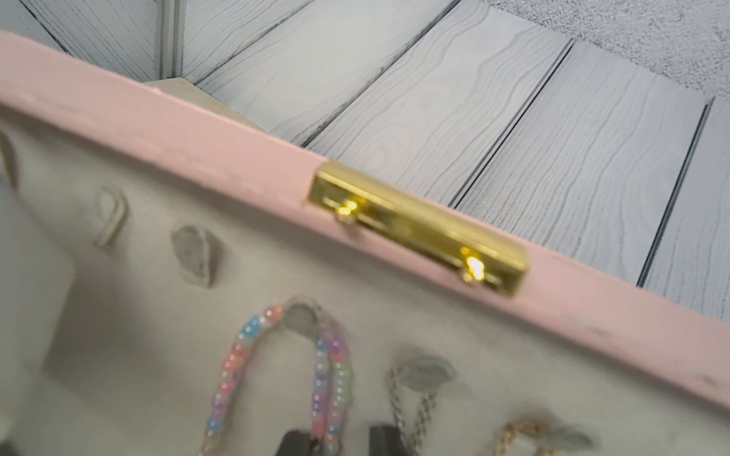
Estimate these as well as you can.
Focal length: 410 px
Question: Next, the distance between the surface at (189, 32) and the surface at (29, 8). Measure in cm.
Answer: 19.6

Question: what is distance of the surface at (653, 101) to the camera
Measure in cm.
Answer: 38.6

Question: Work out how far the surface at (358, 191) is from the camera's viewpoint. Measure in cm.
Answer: 6.3

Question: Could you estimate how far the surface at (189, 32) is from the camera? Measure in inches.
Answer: 23.1

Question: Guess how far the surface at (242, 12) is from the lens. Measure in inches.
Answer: 21.1

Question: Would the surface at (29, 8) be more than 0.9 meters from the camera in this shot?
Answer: No

